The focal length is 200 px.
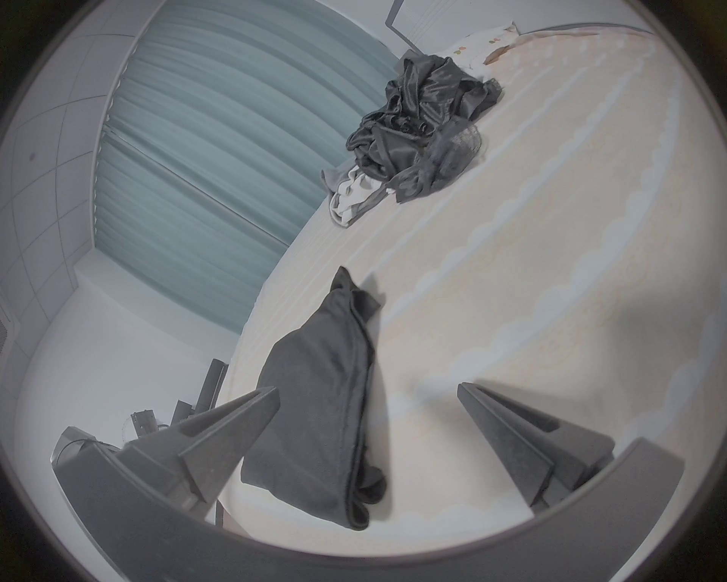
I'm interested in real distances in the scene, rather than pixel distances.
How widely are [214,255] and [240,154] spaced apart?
94.7 cm

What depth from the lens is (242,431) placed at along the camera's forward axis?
60 mm

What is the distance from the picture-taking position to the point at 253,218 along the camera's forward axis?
57.20 inches

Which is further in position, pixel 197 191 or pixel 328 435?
pixel 197 191

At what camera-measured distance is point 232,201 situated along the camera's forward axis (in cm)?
133.1

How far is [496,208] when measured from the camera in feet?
0.422

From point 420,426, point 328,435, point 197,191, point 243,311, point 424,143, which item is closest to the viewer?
point 420,426

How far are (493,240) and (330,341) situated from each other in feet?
0.581

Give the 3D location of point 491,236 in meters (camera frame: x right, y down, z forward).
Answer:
(0.094, -0.040, 0.123)

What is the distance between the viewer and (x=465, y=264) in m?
0.133

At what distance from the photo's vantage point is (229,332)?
7.424ft

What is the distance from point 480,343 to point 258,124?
5.574 ft

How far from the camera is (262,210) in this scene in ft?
4.685

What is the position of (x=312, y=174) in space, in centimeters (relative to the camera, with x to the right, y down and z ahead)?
(-37.0, -87.4, 130.6)

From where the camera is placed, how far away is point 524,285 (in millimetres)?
92

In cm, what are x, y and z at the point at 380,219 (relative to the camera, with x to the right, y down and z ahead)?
(2.8, -10.9, 28.7)

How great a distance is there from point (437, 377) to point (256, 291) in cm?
213.3

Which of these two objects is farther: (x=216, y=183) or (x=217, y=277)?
(x=217, y=277)

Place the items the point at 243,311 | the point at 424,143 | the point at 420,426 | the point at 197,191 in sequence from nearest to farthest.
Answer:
the point at 420,426, the point at 424,143, the point at 197,191, the point at 243,311

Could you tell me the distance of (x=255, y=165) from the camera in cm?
119.7

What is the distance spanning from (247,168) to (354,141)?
1419 mm

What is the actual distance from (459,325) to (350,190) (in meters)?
0.316

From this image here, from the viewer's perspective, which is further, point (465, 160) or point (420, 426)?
point (465, 160)
